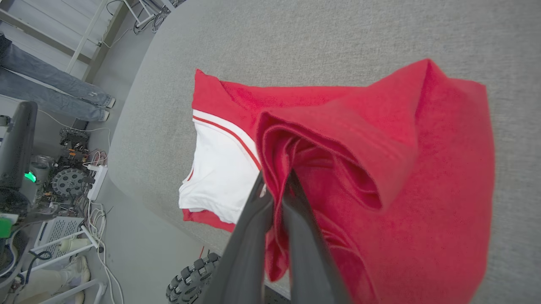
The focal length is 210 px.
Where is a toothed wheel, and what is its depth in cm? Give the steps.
Position in the image: (68, 177)
Opposite edges: (64, 196), (72, 168)
Size in the image = sqrt((72 - 64)**2 + (196 - 168)**2) = 29 px
Physical size ~ 26.7 cm
Distance from the camera = focal length * physical size / size in the image = 210 * 26.7 / 29 = 193.3 cm
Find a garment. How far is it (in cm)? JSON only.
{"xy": [81, 106], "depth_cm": 185.1}
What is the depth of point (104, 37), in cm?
250.3
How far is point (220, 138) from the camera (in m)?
0.245
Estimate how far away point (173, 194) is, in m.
0.317
